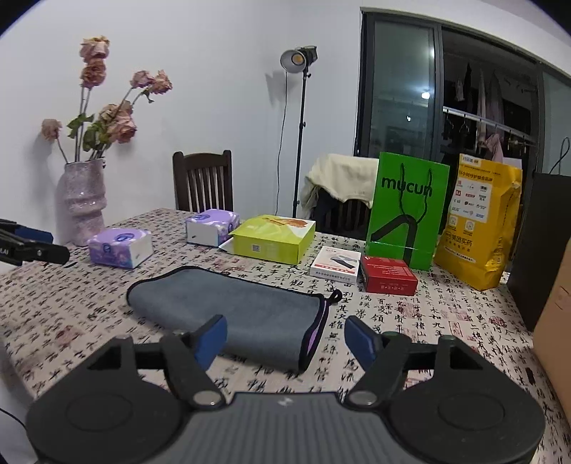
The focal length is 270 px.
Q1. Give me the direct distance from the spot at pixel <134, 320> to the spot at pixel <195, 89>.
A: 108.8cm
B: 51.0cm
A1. A: 108.8cm

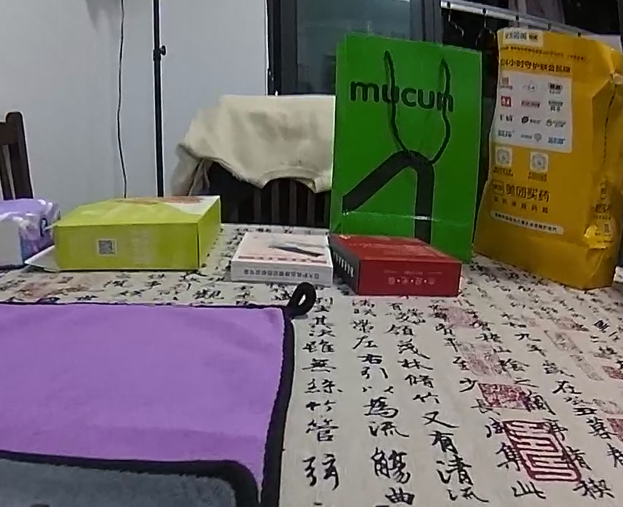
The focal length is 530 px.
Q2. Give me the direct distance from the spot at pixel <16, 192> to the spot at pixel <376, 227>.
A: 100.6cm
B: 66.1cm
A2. A: 100.6cm

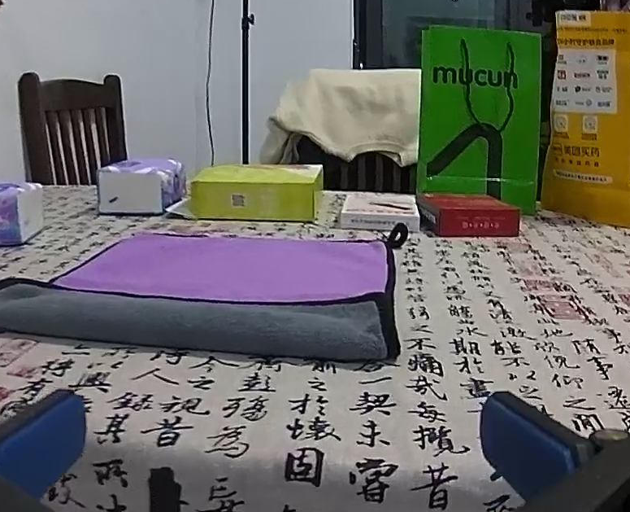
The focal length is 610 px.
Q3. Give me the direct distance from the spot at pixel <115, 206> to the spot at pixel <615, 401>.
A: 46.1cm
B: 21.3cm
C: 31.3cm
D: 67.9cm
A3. D: 67.9cm

